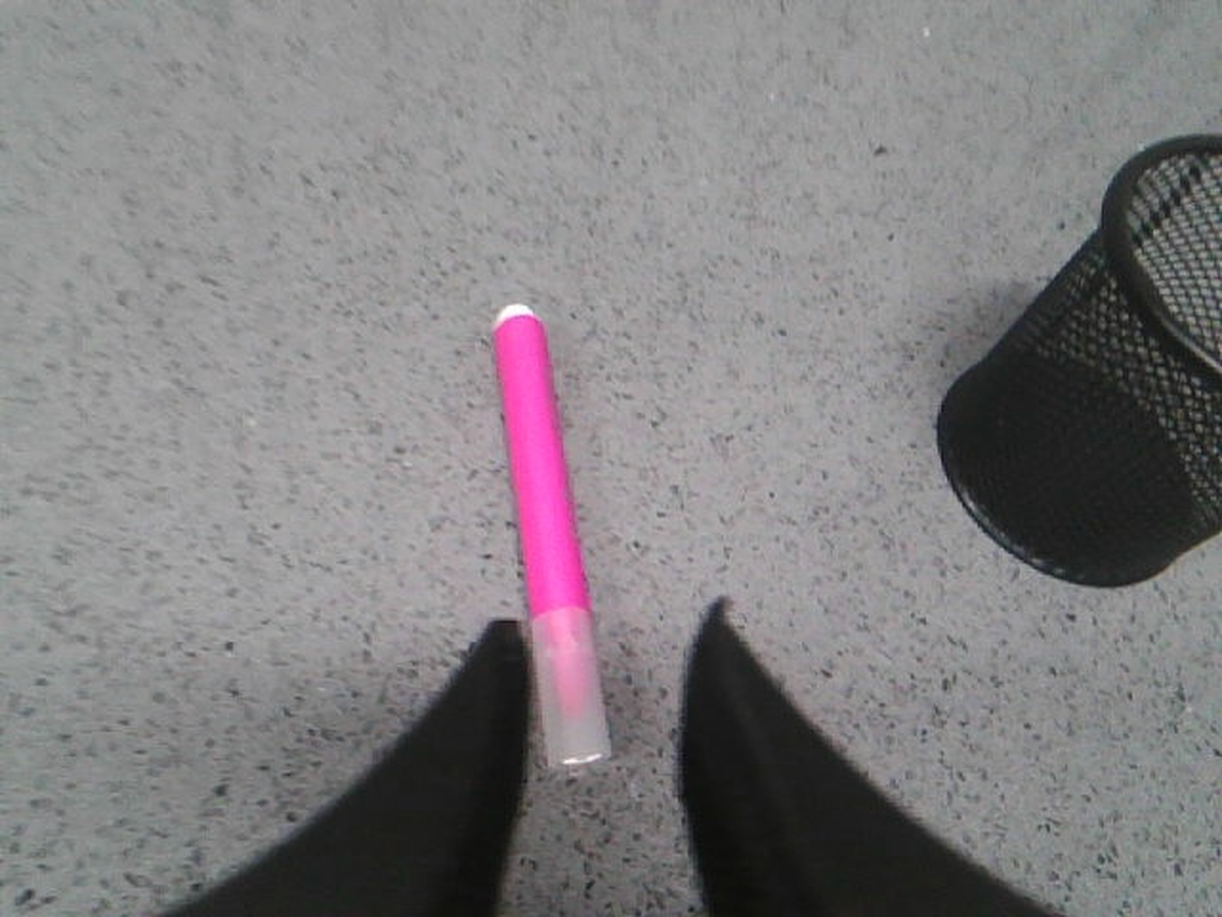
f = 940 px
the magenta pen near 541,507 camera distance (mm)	251
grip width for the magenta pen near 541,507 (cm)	1.5
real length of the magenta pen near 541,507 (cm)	13.2
